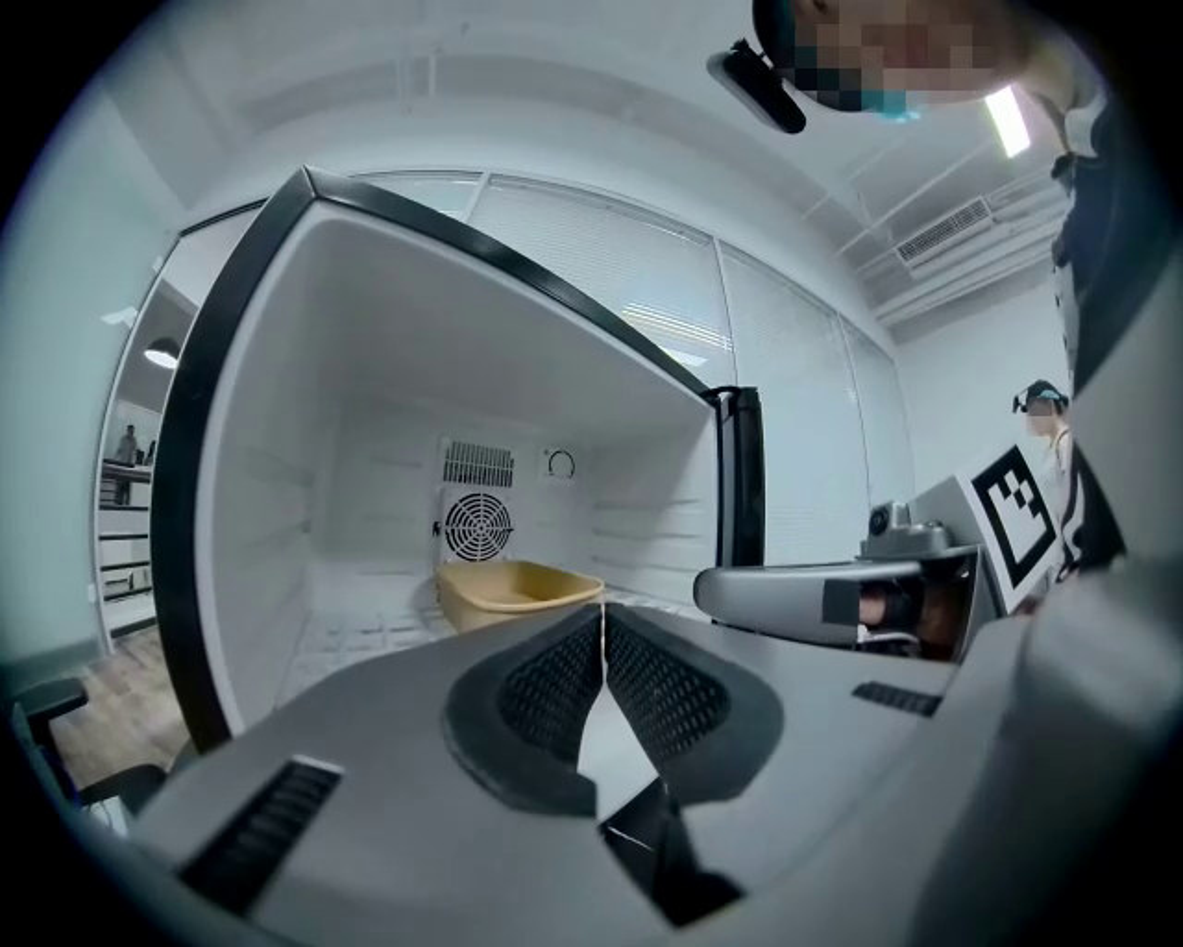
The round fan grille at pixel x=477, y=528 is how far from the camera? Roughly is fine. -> Approx. 12 in.
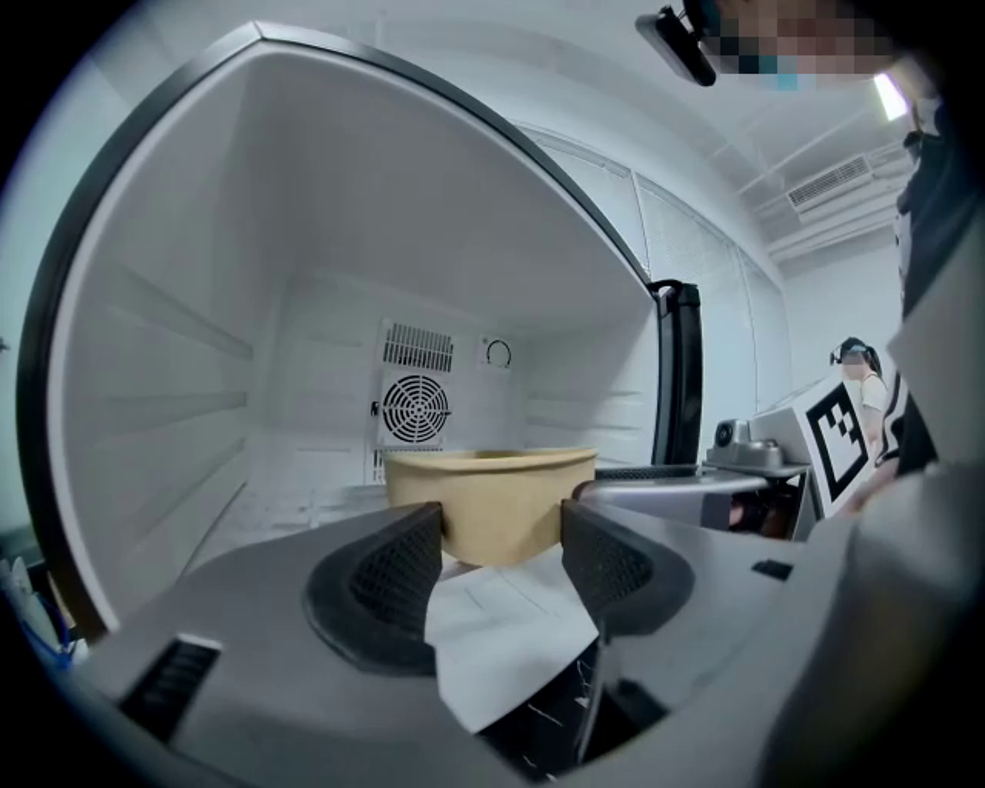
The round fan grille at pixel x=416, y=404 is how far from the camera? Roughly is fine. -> Approx. 10 in.
